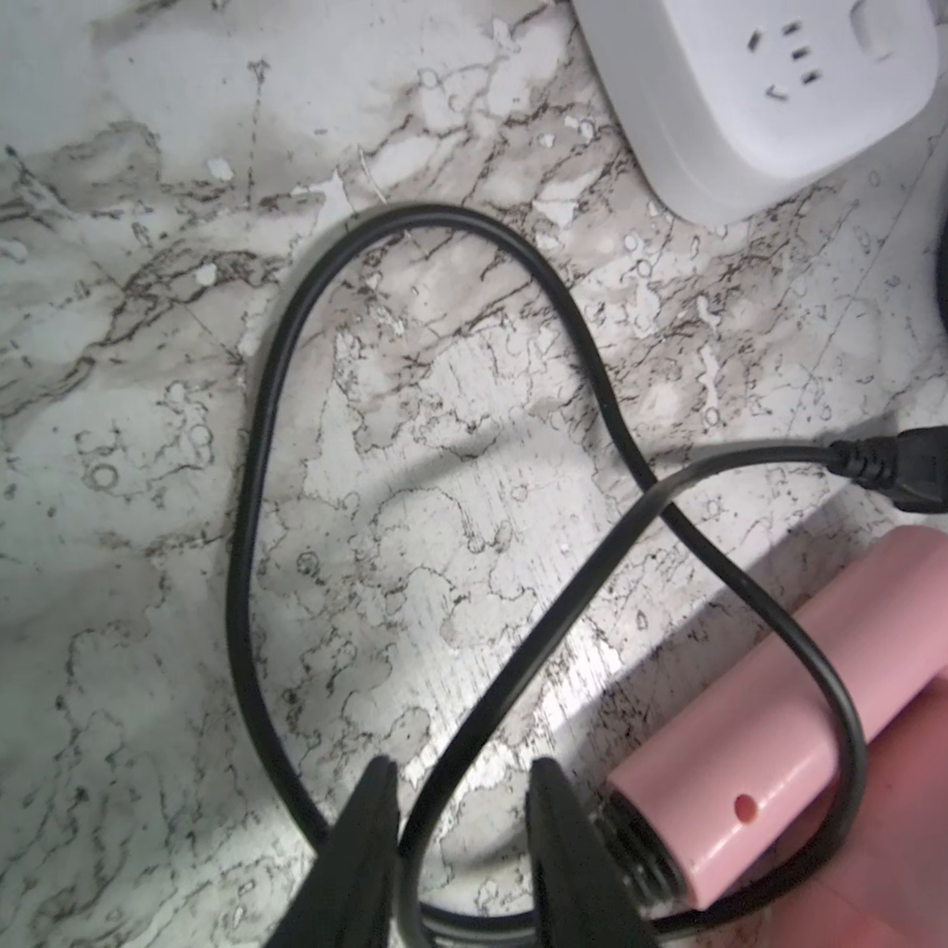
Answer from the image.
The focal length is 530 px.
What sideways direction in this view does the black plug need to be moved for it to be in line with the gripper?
Left
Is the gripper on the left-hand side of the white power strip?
Yes
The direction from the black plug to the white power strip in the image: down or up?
Up
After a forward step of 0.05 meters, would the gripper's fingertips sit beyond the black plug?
No
